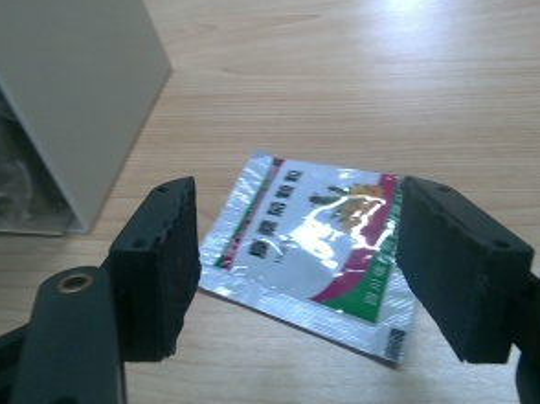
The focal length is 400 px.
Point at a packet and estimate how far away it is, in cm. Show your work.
Location: (298, 248)
Opposite edges: (292, 324), (355, 169)
Size in pixels = √((355 - 292)² + (324 - 169)²) = 167 px
Real size ≈ 6.8 cm
Distance = focal length × real size / size in pixels = 400 × 6.8 / 167 = 16.3 cm
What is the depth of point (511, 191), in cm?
16.0
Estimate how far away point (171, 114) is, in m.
0.233
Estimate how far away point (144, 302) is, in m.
0.072
